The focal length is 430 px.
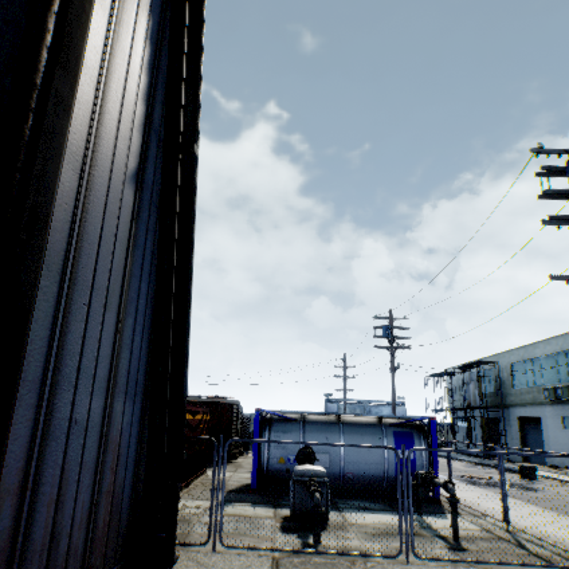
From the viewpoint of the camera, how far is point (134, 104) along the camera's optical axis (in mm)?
4942

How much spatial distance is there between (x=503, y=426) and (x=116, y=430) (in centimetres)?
4343

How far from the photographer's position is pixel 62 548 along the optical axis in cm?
346

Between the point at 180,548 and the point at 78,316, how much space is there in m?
6.97

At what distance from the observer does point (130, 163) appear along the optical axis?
4859mm

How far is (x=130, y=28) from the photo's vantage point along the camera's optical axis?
475 cm

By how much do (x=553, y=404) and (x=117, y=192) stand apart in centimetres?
3956

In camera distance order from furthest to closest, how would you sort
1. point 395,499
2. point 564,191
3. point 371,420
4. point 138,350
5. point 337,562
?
point 371,420 → point 395,499 → point 564,191 → point 337,562 → point 138,350

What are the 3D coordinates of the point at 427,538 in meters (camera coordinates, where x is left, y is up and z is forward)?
(-3.42, -6.16, 10.38)

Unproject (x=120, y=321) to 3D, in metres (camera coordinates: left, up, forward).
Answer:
(1.83, -0.41, 4.65)

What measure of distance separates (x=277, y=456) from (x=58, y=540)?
525 inches

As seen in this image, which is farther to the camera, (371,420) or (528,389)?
(528,389)

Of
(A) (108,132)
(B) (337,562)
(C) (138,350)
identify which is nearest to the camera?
(A) (108,132)

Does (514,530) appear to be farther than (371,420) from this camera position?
No

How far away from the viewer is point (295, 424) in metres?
16.5

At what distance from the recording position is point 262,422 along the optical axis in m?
16.5

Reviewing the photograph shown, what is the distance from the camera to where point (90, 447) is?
156 inches

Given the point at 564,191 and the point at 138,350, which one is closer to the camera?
the point at 138,350

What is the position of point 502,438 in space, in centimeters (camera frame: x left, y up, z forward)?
(-2087, -1489, 4211)

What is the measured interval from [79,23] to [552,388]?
3891 centimetres

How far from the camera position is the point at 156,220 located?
5929mm

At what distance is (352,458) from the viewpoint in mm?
15950

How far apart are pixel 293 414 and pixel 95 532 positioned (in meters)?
13.4
